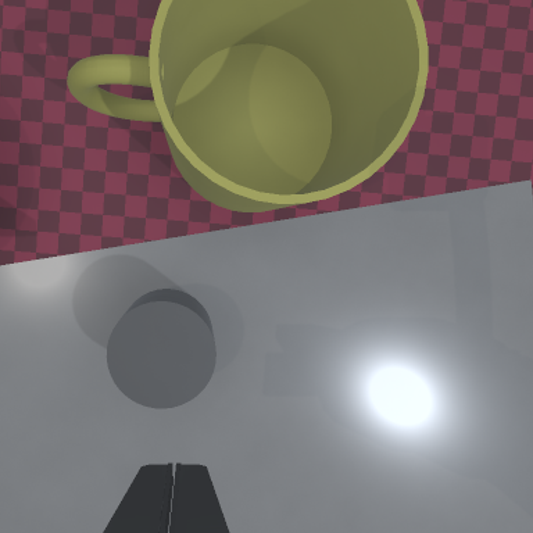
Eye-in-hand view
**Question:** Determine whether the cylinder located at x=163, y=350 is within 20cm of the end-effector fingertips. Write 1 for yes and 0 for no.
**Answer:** 1

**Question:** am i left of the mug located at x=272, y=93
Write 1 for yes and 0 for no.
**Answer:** 1

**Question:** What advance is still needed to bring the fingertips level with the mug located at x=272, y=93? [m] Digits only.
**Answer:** 0.166

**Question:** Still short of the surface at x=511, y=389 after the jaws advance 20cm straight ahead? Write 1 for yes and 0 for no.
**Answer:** 0

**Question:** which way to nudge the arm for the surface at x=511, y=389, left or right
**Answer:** right

